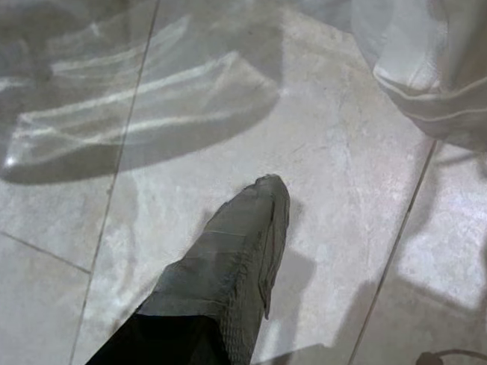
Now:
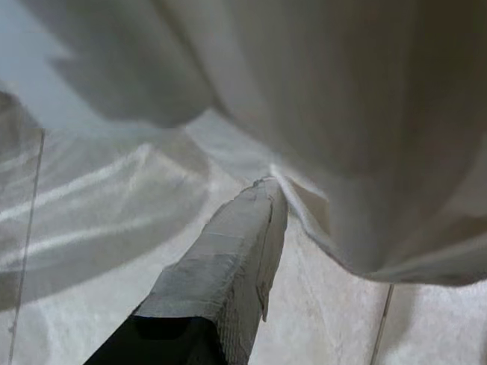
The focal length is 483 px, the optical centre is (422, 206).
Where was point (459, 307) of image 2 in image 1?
[469, 209]
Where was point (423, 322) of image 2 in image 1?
[439, 217]
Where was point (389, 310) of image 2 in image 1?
[413, 206]
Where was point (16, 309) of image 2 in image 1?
[114, 175]
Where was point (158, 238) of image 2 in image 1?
[235, 130]
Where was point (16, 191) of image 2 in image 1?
[123, 79]
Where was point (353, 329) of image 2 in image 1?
[383, 218]
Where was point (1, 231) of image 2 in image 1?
[107, 110]
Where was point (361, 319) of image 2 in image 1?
[390, 210]
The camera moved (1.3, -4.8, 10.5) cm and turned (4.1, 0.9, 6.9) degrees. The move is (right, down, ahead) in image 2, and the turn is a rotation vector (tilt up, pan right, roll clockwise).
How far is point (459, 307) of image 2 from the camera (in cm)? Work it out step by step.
Same point in image 1: (469, 209)
Lens distortion: small
Without the rotation = (469, 209) rotated by (-4.1, -0.9, -6.9) degrees = (464, 238)
Parallax in y = 238 − 307 = -69 px
Pixels from centre = 238 − 206 = 32 px
Depth = (focal length × move down − pixels from centre × move ahead) ÷ parallax = (483 × (-4.8) − 32 × 10.5) ÷ (-69) = (-2318.4 − 336) ÷ (-69) = -2654.4 ÷ (-69) = 38.5 cm
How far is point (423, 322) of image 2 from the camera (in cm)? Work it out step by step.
Same point in image 1: (439, 217)
Lens distortion: small
Without the rotation = (439, 217) rotated by (-4.1, -0.9, -6.9) degrees = (435, 250)
Parallax in y = 250 − 322 = -72 px
Pixels from centre = 250 − 206 = 44 px
Depth = (focal length × move down − pixels from centre × move ahead) ÷ parallax = (483 × (-4.8) − 44 × 10.5) ÷ (-72) = (-2318.4 − 462) ÷ (-72) = -2780.4 ÷ (-72) = 38.6 cm
